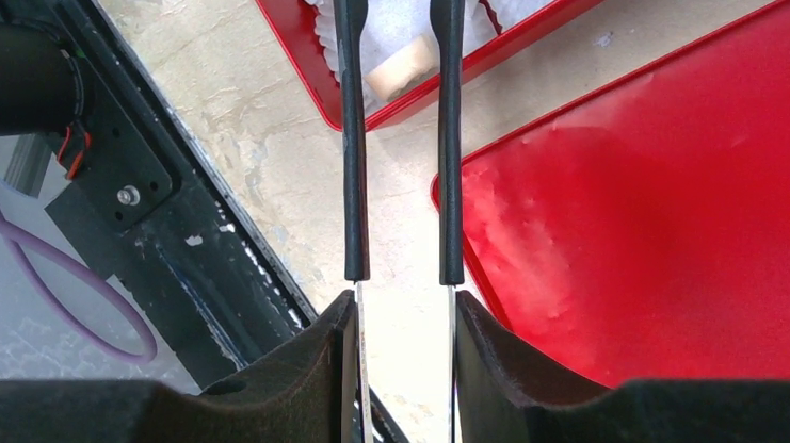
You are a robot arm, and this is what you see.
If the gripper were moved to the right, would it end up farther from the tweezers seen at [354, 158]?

yes

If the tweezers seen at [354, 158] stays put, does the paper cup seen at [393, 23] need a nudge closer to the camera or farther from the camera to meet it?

closer

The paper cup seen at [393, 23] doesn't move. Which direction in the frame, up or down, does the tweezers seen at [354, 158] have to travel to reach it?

up

